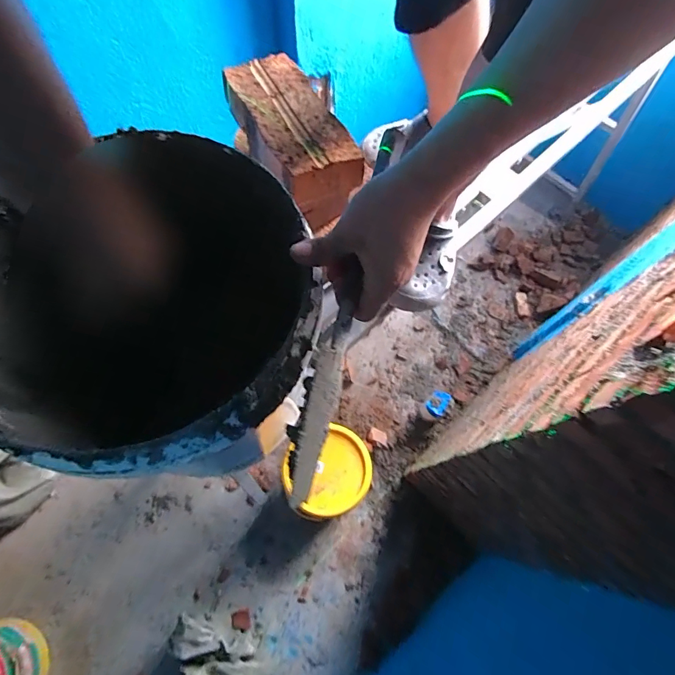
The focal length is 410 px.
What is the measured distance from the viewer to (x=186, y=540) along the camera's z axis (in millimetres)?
1240

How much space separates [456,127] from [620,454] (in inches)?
13.85

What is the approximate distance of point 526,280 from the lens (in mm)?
1601

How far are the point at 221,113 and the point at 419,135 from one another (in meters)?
0.682

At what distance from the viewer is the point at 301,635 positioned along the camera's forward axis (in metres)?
1.170

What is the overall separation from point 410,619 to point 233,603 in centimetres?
50.9

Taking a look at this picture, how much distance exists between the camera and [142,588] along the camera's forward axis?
3.813ft

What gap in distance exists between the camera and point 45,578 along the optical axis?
1173mm

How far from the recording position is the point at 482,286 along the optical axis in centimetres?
160.0

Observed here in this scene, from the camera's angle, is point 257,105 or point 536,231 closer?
point 257,105

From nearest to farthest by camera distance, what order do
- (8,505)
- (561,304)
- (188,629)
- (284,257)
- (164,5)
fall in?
(284,257) → (164,5) → (188,629) → (8,505) → (561,304)

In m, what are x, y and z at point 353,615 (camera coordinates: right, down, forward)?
(0.046, 0.815, 1.190)

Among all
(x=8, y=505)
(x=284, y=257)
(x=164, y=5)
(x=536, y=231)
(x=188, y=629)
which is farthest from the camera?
(x=536, y=231)

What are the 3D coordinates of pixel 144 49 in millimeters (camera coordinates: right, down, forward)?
(-442, -658, 926)

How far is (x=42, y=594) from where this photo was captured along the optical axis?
117.6 centimetres

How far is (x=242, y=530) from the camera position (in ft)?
4.161

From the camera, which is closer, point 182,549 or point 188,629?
point 188,629

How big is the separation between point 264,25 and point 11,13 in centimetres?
113.5

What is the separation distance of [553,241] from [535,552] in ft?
4.171

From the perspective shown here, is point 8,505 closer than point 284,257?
No

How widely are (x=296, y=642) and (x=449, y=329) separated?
44.25 inches

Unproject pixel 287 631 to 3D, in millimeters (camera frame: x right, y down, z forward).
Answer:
(-144, 850, 1174)

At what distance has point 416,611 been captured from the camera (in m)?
1.142
